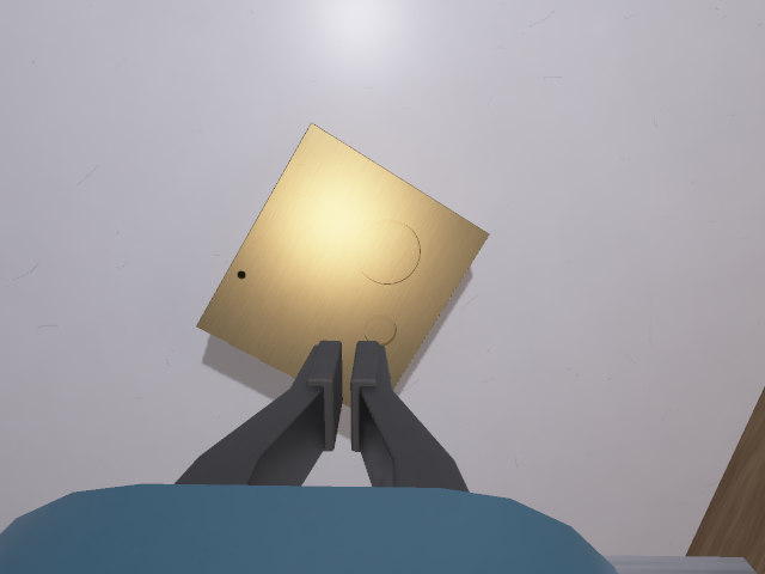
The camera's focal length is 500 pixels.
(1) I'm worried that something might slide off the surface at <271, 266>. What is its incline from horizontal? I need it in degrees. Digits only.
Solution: 0
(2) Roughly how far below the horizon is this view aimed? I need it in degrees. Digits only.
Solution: 79
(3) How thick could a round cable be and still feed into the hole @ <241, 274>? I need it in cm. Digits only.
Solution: 0.5
